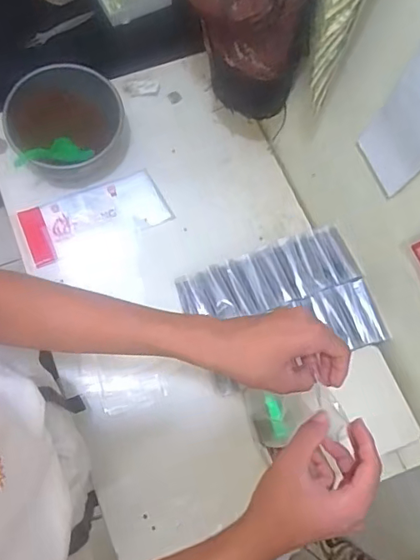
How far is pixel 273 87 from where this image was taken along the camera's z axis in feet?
2.490

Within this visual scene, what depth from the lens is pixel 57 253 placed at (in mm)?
805

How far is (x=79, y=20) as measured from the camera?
0.940m

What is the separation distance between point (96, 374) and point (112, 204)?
0.294m

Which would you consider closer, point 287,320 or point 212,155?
point 287,320

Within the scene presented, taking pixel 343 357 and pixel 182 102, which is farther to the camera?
pixel 182 102

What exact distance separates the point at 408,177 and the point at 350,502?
15.85 inches

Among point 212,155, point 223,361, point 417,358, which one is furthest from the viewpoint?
point 212,155

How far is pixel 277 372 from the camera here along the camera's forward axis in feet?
1.561

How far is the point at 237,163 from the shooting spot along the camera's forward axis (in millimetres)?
938

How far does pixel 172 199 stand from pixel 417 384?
0.479 metres

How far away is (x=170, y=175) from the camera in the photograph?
897mm

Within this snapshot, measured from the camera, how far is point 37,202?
827mm

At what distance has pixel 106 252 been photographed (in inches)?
32.48

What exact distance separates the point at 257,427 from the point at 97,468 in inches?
10.09

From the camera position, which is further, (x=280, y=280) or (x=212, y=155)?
(x=212, y=155)

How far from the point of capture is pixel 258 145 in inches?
37.21

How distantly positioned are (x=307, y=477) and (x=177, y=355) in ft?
0.499

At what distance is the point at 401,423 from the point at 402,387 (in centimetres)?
5.5

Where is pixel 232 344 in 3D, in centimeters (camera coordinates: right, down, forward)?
(1.5, 5.9, 46.3)

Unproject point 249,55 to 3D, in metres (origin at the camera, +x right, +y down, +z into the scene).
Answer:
(0.047, -0.320, 0.717)

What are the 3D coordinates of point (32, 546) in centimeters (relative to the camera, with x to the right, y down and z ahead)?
(-14.5, 21.4, 38.0)

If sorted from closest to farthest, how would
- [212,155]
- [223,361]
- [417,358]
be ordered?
[223,361], [417,358], [212,155]
